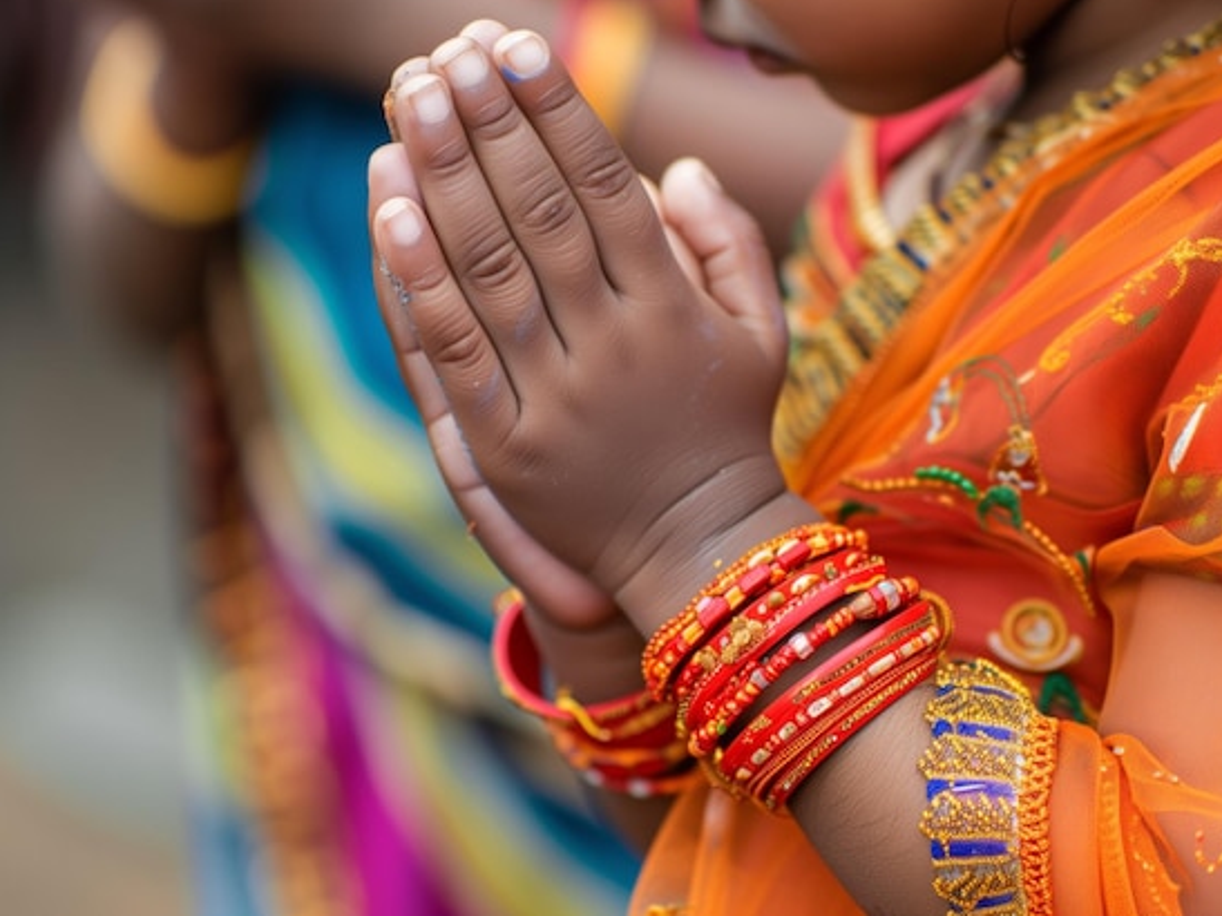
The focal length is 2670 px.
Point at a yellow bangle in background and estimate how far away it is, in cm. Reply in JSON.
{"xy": [148, 144], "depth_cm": 84.8}
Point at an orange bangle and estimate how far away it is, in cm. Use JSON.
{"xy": [738, 595], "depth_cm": 49.9}
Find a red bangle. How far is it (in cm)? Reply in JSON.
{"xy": [834, 704], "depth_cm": 49.0}
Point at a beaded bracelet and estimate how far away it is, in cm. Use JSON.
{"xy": [791, 655], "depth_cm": 49.2}
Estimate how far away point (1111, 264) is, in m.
0.509
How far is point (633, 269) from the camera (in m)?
0.513
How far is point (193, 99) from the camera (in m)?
0.832
